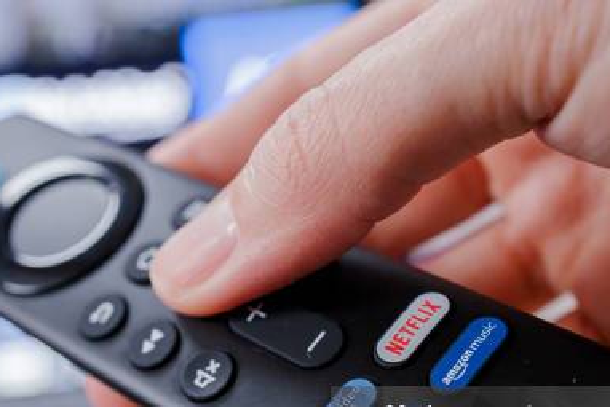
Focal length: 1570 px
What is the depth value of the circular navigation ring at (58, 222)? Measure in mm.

Its depth is about 272 mm.

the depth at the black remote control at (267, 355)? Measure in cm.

Roughly 24 cm.

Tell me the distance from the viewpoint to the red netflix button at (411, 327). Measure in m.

0.23 m, roughly.

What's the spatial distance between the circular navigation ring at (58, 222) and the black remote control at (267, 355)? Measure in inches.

I get 2 in.

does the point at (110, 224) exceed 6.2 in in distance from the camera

yes

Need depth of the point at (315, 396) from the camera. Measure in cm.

Roughly 23 cm from the viewpoint.

